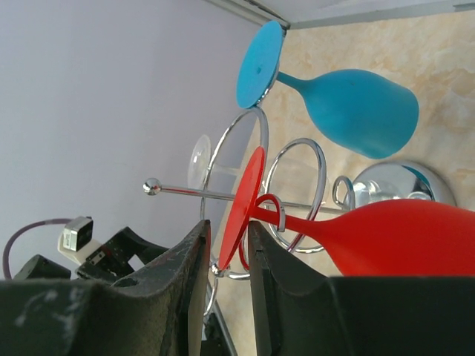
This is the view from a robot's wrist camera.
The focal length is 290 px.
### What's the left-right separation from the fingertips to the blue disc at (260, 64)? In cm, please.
2.3 right

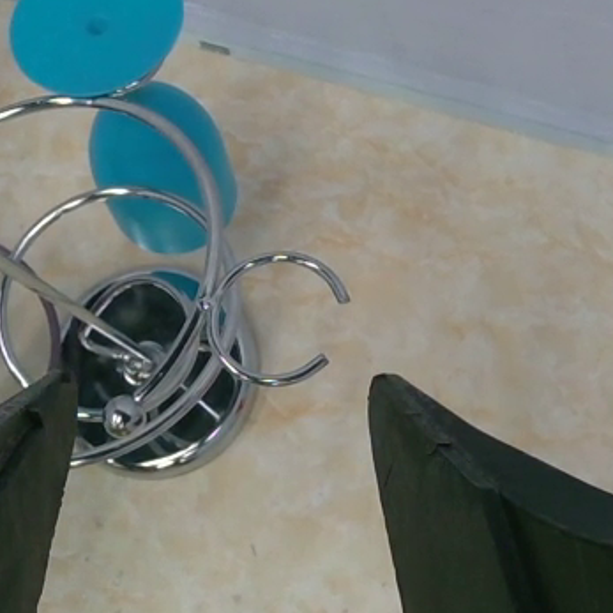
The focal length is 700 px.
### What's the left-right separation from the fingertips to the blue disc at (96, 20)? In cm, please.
5.6 left

